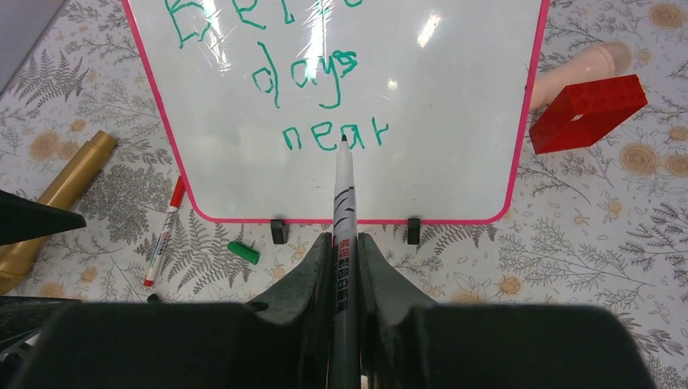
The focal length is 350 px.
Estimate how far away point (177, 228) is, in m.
0.440
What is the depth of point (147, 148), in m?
0.477
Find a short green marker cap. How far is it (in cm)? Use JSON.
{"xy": [237, 247], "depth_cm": 41.5}
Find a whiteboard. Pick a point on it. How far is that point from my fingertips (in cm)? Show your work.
Where the fingertips would meet: at (345, 241), depth ≈ 14.9 cm
Whiteboard: at (278, 73), depth ≈ 31.5 cm
Forward = object depth − fingertip depth = 31.5 − 14.9 = 16.6 cm
Right of the fingertips ≈ -6.1 cm
Down from the fingertips ≈ -13.1 cm
Straight-line distance = √(forward² + right² + down²) = √(16.6² + (-6.1)² + (-13.1)²) = 22.0 cm
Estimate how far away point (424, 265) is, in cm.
39.2
